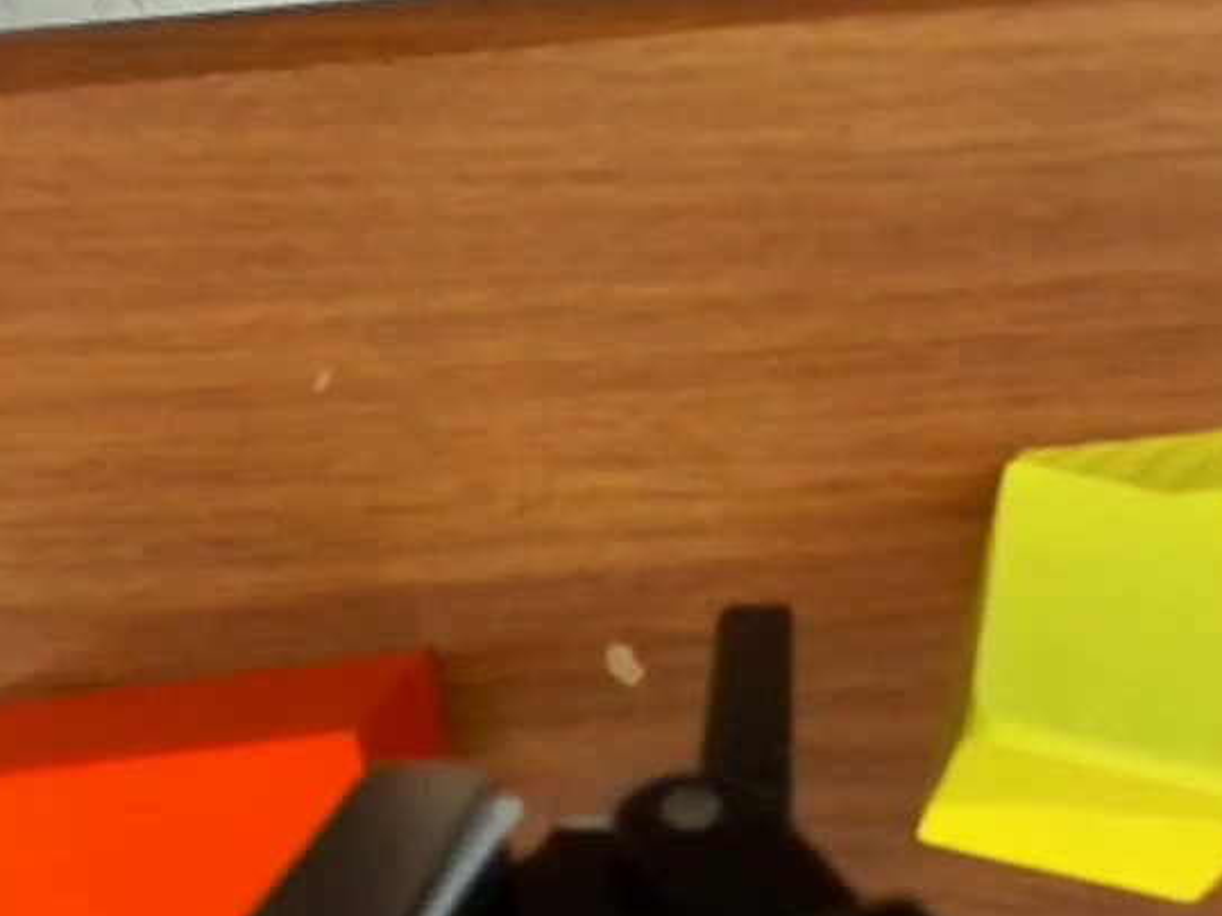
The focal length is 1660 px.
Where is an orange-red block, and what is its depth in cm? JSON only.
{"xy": [112, 860], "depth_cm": 17.6}
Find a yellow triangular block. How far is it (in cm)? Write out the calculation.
Location: (1143, 624)
Opposite edges: (1109, 888), (1214, 431)
Size in the image = sqrt((1214 - 1109)^2 + (888 - 431)^2) = 469 px
True size: about 5.1 cm
Distance from the camera = focal length * true size / size in the image = 1660 * 5.1 / 469 = 18.1 cm
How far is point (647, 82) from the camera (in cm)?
18.8
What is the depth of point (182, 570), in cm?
20.4
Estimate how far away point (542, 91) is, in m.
0.189
